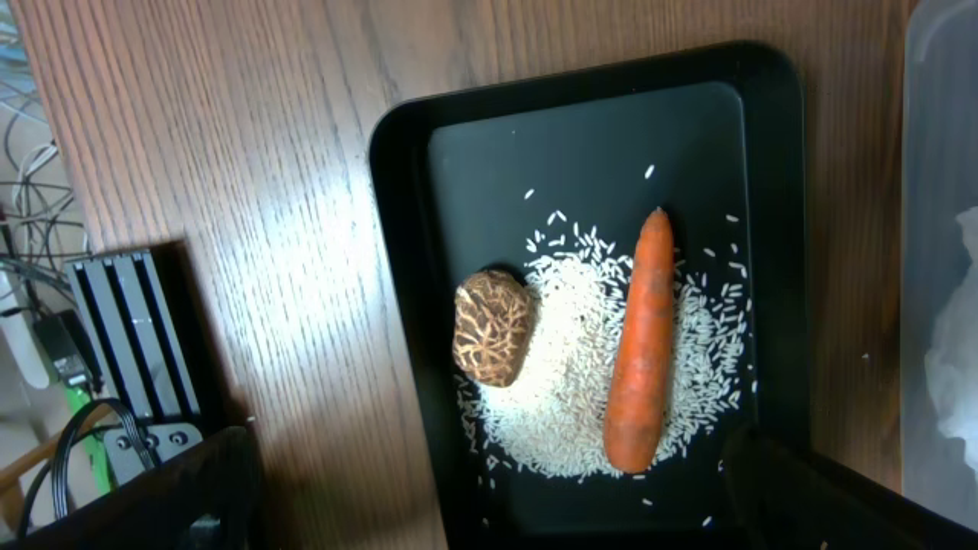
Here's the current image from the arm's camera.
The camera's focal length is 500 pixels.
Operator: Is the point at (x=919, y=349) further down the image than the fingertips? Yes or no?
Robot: no
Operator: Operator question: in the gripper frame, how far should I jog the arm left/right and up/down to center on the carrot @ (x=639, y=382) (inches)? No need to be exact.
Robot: right by 3, down by 3
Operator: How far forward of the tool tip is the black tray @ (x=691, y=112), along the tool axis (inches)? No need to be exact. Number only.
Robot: 7
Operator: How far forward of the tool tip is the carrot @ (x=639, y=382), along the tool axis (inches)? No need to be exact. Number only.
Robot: 5
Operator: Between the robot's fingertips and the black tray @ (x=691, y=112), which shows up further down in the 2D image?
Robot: the robot's fingertips
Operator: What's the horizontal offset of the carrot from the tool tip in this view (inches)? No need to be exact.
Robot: right by 3
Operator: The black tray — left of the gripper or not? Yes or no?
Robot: no
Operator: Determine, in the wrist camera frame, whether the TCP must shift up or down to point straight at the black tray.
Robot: up
